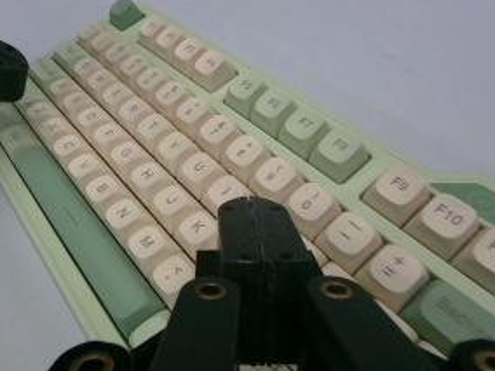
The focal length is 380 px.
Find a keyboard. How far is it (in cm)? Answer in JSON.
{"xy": [150, 131], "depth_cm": 18.6}
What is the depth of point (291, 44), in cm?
26.1
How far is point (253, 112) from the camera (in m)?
0.18
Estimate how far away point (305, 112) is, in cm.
16.5
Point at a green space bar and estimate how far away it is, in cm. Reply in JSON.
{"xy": [133, 303], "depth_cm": 13.9}
